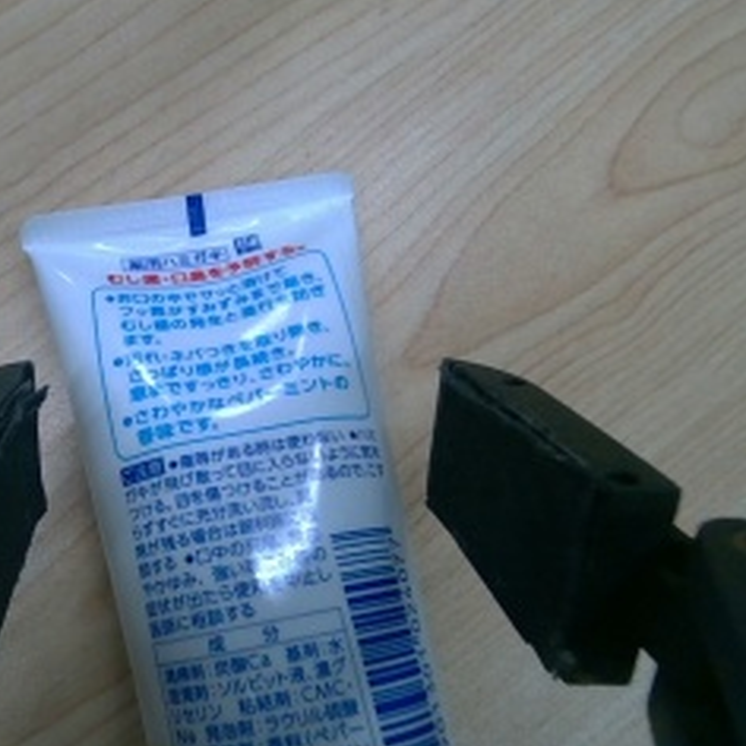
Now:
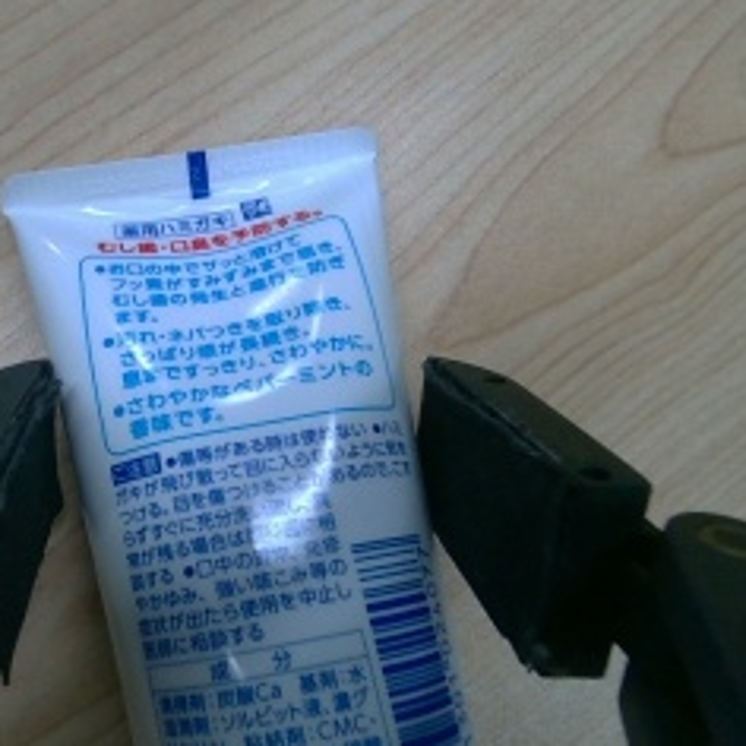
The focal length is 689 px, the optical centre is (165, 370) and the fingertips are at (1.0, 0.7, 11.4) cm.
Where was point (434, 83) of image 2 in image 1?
[406, 132]
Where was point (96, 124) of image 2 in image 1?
[105, 171]
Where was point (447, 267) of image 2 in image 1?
[419, 294]
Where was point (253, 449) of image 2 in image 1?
[244, 453]
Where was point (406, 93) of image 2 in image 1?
[381, 140]
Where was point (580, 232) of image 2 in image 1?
[537, 262]
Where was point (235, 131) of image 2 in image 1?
[229, 175]
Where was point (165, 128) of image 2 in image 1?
[167, 173]
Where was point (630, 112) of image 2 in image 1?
[581, 156]
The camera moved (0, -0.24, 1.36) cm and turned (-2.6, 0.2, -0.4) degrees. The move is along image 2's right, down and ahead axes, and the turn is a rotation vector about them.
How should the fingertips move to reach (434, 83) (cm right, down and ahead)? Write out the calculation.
Match in image 1: (406, 132)
Lens distortion: small
Corrected for the turn = (406, 132) rotated by (2.6, -0.2, 0.4) degrees = (409, 98)
Disparity in x = 409 - 434 = -25 px
Pixels from centre = 409 - 165 = 244 px
Depth = (focal length * move right - pixels from centre * move ahead) / disparity = (689 * 0 - 244 * 1.36) / (-25) = (0 - 331.84) / (-25) = -331.84 / (-25) = 13.3 cm
Right of the camera = (x - centre x) * depth / focal length = (434 - 165) * 13.3 / 689 = 5.2 cm
Down from the camera = (y - centre y) * depth / focal length = (83 - 370) * 13.3 / 689 = -5.5 cm
From the fingertips = (right, down, depth) - fingertips = (5.2, -5.5, 13.3) - (1.0, 0.7, 11.4) = (4.2, -6.2, 1.9) cm
Between the fingers? no
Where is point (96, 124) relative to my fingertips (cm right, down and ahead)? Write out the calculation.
Match in image 1: (105, 171)
Lens distortion: small
Corrected for the turn = (105, 171) rotated by (2.6, -0.2, 0.4) degrees = (103, 136)
Disparity in y = 136 - 124 = 12 px
Pixels from centre = 136 - 370 = -234 px
Depth = (focal length * move down - pixels from centre * move ahead) / disparity = (689 * (-0.24) - (-234) * 1.36) / 12 = (-165.36 - (-318.24)) / 12 = 152.88 / 12 = 12.7 cm
Right of the camera = (x - centre x) * depth / focal length = (96 - 165) * 12.7 / 689 = -1.3 cm
Down from the camera = (y - centre y) * depth / focal length = (124 - 370) * 12.7 / 689 = -4.5 cm
From the fingertips = (right, down, depth) - fingertips = (-1.3, -4.5, 12.7) - (1.0, 0.7, 11.4) = (-2.3, -5.2, 1.3) cm
Between the fingers? no
